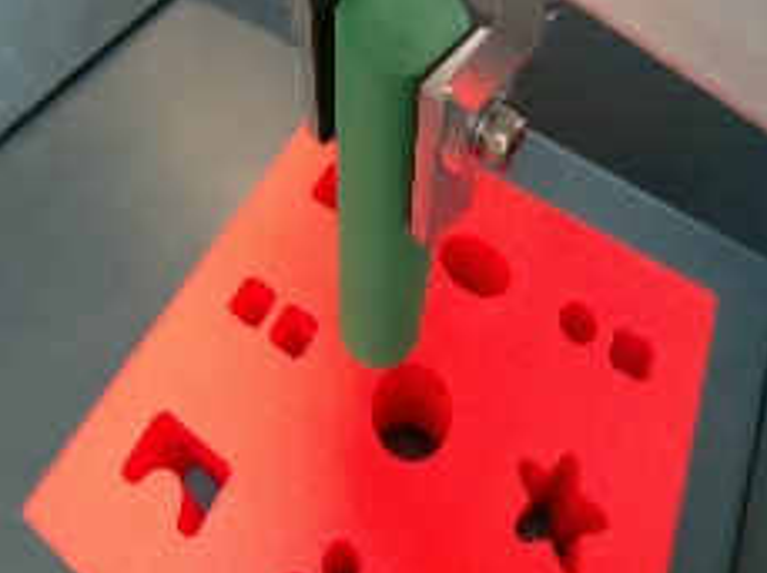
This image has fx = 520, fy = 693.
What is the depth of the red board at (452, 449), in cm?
22.1
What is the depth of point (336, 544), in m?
0.206
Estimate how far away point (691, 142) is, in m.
0.321
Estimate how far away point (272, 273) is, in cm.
26.4
